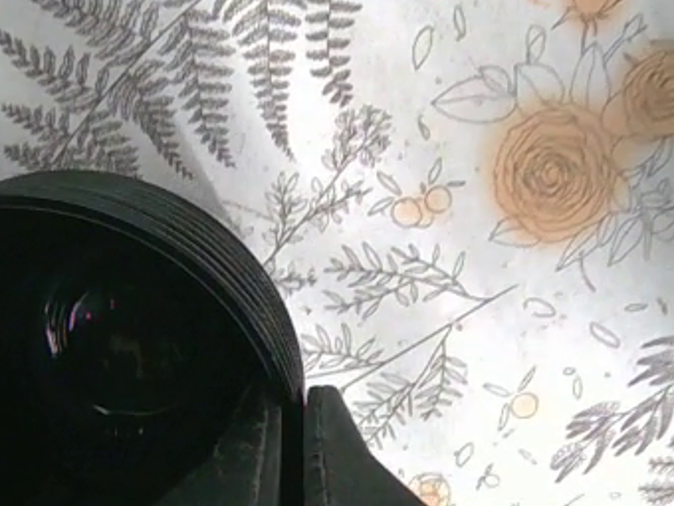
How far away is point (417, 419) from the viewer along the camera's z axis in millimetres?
281

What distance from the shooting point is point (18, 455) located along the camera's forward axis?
0.203 metres

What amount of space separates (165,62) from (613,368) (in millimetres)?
174

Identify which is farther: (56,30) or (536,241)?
(536,241)

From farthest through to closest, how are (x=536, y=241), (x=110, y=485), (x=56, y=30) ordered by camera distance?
(x=536, y=241) > (x=56, y=30) > (x=110, y=485)

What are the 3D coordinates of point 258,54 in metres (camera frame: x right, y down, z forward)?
(-0.023, -0.058, 0.252)

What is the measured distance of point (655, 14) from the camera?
0.866ft

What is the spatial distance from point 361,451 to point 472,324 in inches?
6.79

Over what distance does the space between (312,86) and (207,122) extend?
0.033 meters

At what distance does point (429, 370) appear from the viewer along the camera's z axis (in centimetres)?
27.8

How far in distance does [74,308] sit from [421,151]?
0.370ft

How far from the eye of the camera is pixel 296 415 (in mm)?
132

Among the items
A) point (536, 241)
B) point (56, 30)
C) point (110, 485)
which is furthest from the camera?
point (536, 241)

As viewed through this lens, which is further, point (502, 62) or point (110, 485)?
point (502, 62)

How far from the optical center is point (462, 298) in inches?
10.81

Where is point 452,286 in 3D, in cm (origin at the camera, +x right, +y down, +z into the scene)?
(3.7, 1.1, 27.3)

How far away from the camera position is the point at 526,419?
28.6 centimetres

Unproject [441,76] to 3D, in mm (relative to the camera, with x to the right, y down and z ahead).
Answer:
(31, -53, 260)

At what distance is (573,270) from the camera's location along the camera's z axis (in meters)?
0.277

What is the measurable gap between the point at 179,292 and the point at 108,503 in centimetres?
5.7

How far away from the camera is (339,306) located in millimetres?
270

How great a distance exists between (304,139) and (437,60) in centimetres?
4.6
